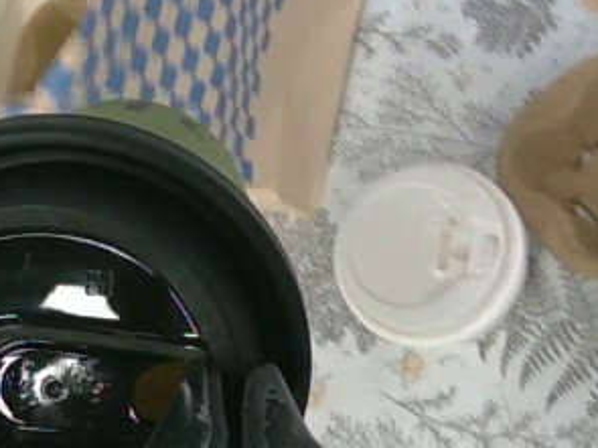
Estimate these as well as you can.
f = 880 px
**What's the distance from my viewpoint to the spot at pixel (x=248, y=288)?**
About 15.4 cm.

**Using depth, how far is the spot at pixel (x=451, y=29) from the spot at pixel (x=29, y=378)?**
Close to 46.3 cm.

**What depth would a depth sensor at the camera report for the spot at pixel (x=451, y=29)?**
Roughly 56.6 cm from the viewpoint.

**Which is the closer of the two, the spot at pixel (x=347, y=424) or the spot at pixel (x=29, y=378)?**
The spot at pixel (x=29, y=378) is closer to the camera.

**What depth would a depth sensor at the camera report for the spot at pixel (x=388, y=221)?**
It's about 42.2 cm away.

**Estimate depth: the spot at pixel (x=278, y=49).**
About 47.5 cm from the camera.

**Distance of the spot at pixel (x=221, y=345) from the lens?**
I'd say 14.6 cm.

